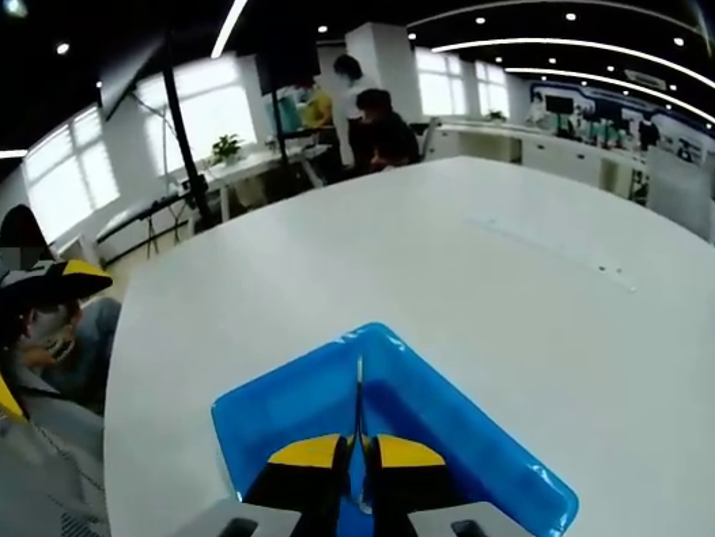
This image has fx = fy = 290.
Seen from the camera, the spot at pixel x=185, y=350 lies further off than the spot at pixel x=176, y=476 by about 12.6 cm.
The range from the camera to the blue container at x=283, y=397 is 16.4 cm.
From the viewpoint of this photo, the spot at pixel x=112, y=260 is 306.0 cm away.
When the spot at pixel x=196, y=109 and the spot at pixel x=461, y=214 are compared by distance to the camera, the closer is the spot at pixel x=461, y=214.
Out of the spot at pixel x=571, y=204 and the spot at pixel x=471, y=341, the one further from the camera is the spot at pixel x=571, y=204.
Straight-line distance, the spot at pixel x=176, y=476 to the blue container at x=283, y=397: 11.6 cm.
